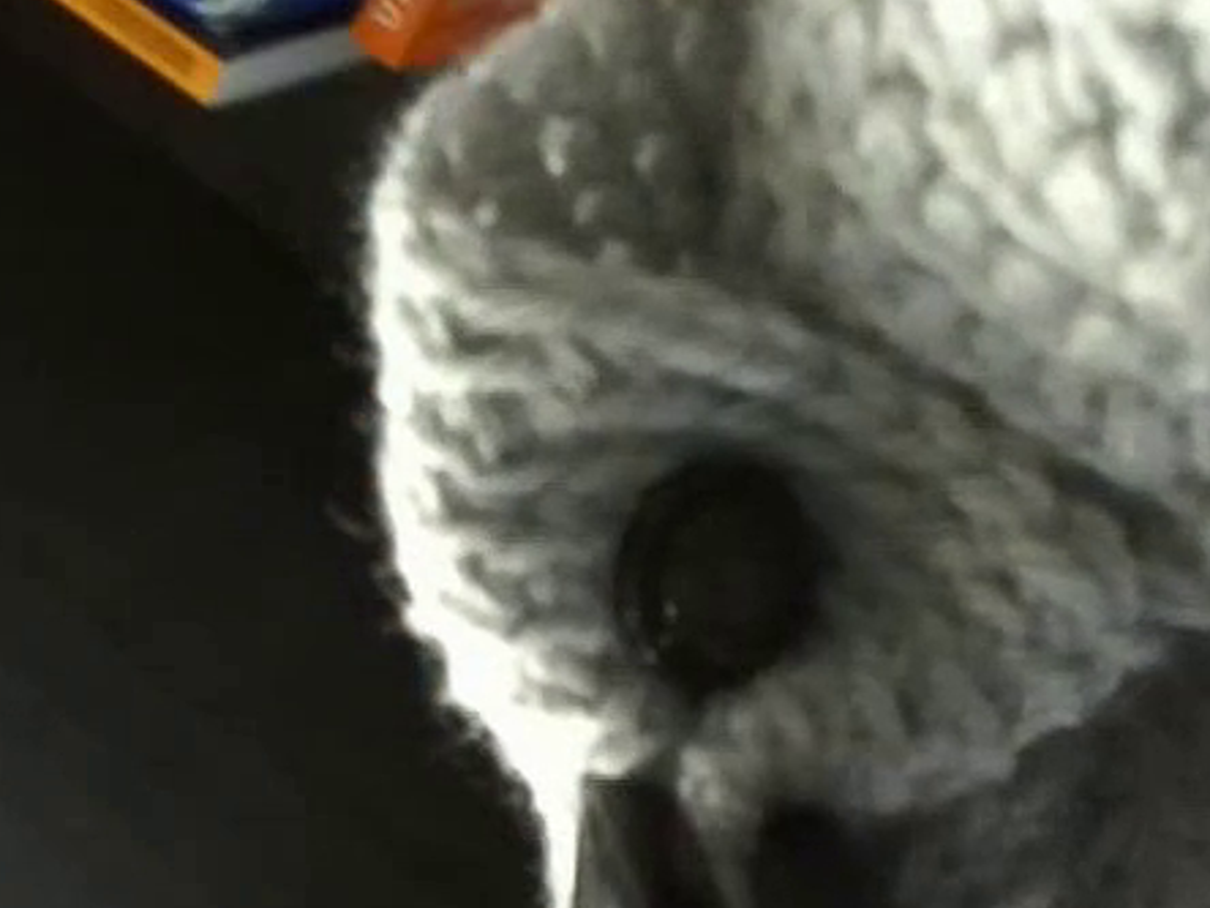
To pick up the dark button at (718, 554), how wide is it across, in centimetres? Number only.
1.6
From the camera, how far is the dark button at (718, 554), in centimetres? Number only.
14.6
